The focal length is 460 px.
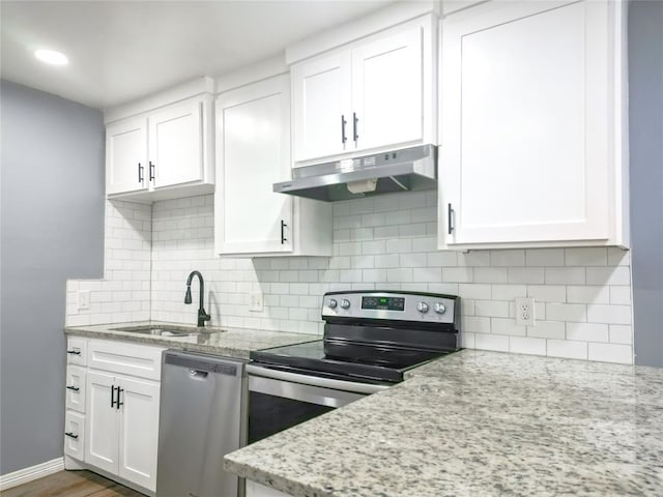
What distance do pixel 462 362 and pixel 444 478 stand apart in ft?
3.58

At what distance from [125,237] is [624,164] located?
3.11 metres

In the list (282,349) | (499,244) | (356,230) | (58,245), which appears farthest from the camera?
(58,245)

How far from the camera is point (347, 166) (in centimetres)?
206

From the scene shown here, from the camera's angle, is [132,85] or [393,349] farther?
[132,85]

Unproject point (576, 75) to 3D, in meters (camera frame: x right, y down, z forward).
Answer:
(0.85, -0.60, 1.59)

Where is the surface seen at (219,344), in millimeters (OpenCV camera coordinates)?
(-546, 466, 2240)

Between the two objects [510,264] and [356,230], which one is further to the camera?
[356,230]

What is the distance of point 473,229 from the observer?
1.80 metres

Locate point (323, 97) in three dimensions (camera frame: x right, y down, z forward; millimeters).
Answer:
(-37, -720, 2203)

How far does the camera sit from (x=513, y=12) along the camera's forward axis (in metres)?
1.73

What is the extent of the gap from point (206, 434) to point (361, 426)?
4.58 feet

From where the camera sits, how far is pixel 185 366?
7.50ft

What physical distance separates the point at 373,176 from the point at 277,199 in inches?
28.0

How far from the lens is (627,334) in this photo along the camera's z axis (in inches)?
69.0

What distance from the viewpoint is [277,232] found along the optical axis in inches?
96.1

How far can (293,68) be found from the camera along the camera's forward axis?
2330 millimetres

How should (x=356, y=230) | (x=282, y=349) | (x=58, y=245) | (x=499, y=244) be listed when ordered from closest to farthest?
(x=499, y=244) → (x=282, y=349) → (x=356, y=230) → (x=58, y=245)

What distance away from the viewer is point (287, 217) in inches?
94.6

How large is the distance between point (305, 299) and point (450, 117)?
1324mm

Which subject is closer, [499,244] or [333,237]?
[499,244]

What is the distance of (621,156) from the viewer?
5.19ft

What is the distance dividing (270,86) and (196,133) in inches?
23.7
